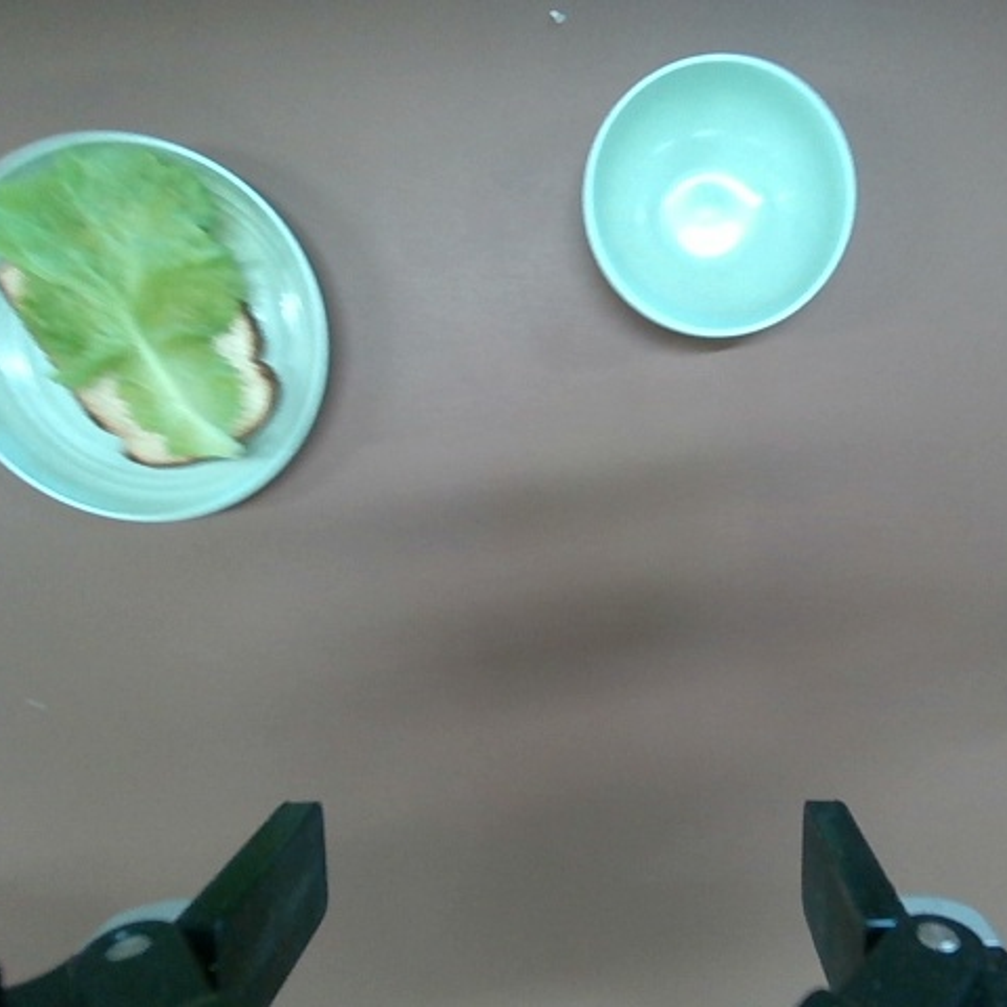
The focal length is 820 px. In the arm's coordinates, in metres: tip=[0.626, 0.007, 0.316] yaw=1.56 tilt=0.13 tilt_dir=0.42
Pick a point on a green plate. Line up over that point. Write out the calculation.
Green plate: pixel (19, 414)
Spot straight below the gripper: (570, 508)
Offset right in the image ≈ -0.297 m
Offset up in the image ≈ 0.064 m
Image right, in the arm's axes = (cos(yaw), sin(yaw)) = (cos(1.56), sin(1.56)) = (0.011, 1.000)
Image up, in the arm's axes = (-sin(yaw), cos(yaw)) = (-1.000, 0.011)
Move = offset right · image right + offset up · image up = -0.297 · (0.011, 1.000) + 0.064 · (-1.000, 0.011) = (-0.067, -0.296) m
Target = tip + move = (0.626, 0.007) + (-0.067, -0.296) = (0.559, -0.289) m
Length of the move = √((-0.067)² + (-0.296)²) = 0.303 m
Lined up already (within 0.02 m)? 0.303 ≥ 0.02, so no
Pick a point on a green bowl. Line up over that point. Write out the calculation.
Green bowl: pixel (720, 187)
Spot straight below the gripper: (570, 508)
Offset right in the image ≈ 0.086 m
Offset up in the image ≈ 0.178 m
Image right, in the arm's axes = (cos(yaw), sin(yaw)) = (cos(1.56), sin(1.56)) = (0.011, 1.000)
Image up, in the arm's axes = (-sin(yaw), cos(yaw)) = (-1.000, 0.011)
Move = offset right · image right + offset up · image up = 0.086 · (0.011, 1.000) + 0.178 · (-1.000, 0.011) = (-0.177, 0.088) m
Target = tip + move = (0.626, 0.007) + (-0.177, 0.088) = (0.449, 0.095) m
Length of the move = √((-0.177)² + 0.088²) = 0.198 m
Lined up already (within 0.02 m)? 0.198 ≥ 0.02, so no
